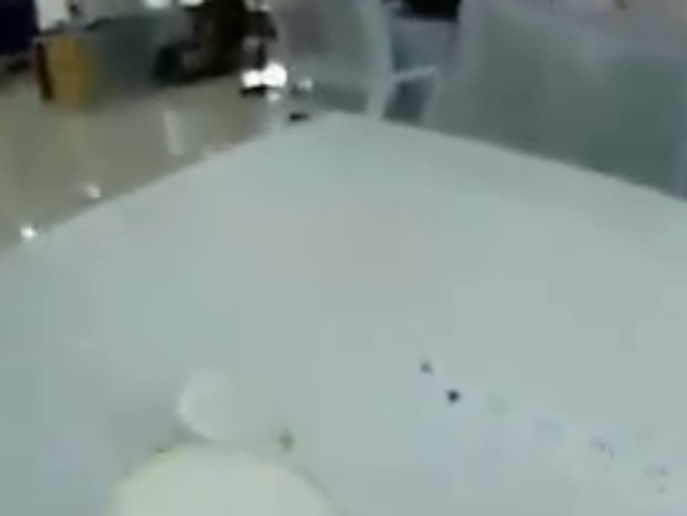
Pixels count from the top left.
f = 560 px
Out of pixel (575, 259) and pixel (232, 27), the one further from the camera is pixel (232, 27).
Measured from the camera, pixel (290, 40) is 203.2 centimeters away.
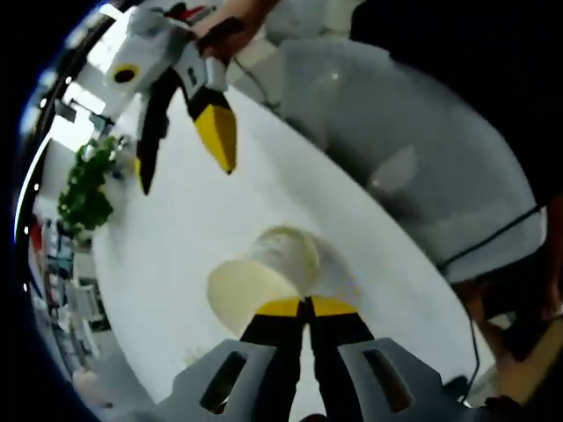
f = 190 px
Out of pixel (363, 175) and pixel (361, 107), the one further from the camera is pixel (363, 175).
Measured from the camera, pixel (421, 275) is 22.0 centimeters away.
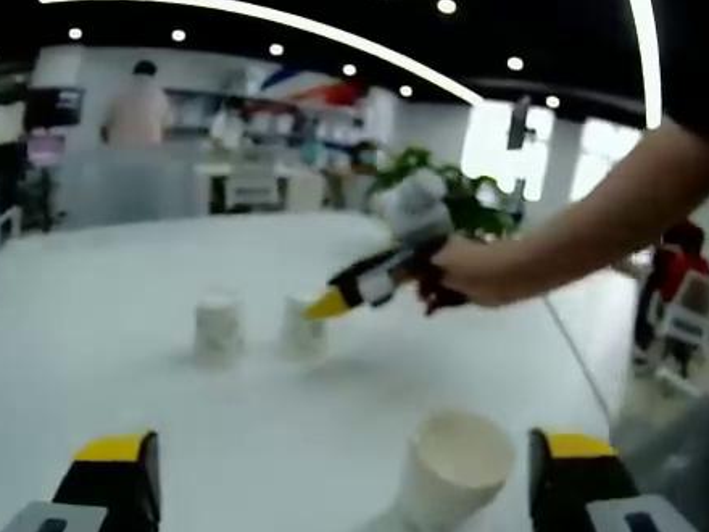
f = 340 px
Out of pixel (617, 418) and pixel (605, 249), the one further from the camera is pixel (617, 418).
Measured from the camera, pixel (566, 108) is 424.2 centimeters away.
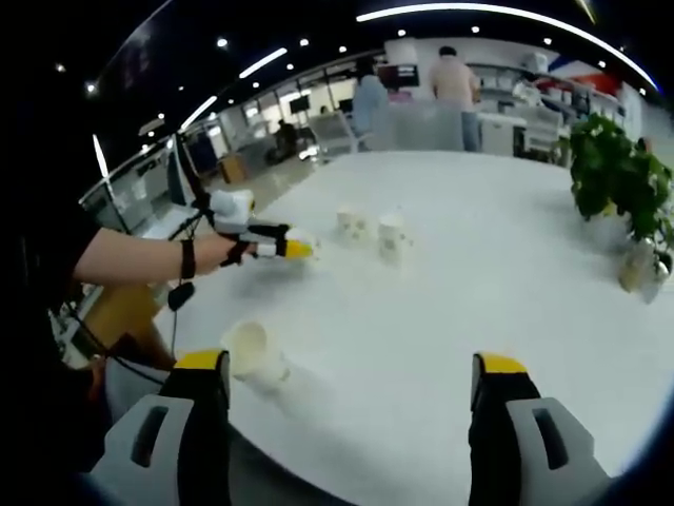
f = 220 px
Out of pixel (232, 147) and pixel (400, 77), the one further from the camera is pixel (232, 147).
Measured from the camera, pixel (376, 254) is 44.3 centimeters away.
